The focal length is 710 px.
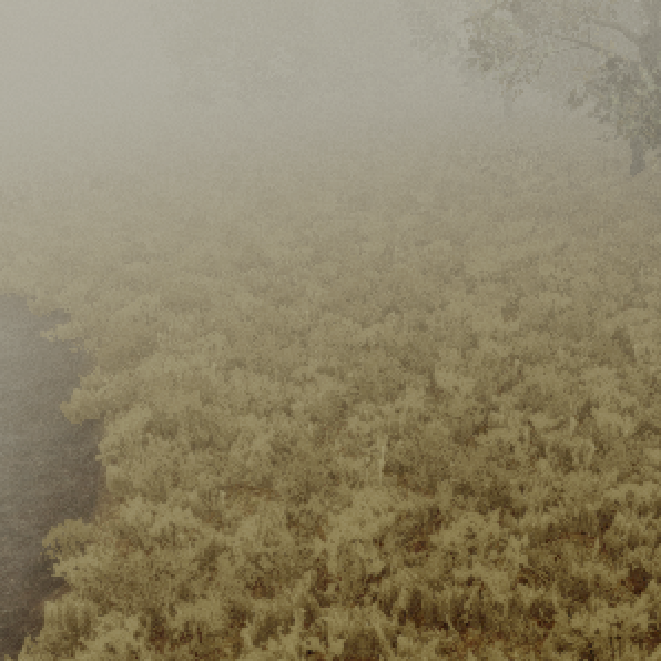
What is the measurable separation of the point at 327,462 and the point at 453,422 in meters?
1.48

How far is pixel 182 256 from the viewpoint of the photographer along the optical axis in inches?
597

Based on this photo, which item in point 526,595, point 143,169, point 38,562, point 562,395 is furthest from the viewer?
point 143,169

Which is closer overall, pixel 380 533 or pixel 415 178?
pixel 380 533

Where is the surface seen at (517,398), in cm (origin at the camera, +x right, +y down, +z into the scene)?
(228, 79, 844)

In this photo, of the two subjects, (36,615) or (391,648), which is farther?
(36,615)

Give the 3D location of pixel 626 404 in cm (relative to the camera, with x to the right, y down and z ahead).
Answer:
(349, 85, 812)

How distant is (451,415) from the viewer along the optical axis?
8.15 metres

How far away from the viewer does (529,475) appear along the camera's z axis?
7046mm

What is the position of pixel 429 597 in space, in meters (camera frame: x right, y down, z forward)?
(0.81, 2.11, 5.78)

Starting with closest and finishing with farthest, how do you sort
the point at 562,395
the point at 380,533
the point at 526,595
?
1. the point at 526,595
2. the point at 380,533
3. the point at 562,395

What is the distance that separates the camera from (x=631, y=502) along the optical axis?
6.80 metres

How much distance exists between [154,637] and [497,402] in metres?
4.50

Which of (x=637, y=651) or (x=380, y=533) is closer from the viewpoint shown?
(x=637, y=651)

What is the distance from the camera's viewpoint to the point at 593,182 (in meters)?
18.9

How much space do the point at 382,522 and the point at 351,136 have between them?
2995 centimetres

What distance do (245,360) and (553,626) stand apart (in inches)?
230

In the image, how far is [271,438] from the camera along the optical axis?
7.89 m

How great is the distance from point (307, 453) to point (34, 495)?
10.4 feet

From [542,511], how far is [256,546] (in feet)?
8.71

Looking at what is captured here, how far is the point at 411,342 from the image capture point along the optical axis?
1017cm

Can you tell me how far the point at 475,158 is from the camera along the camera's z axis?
23050 mm
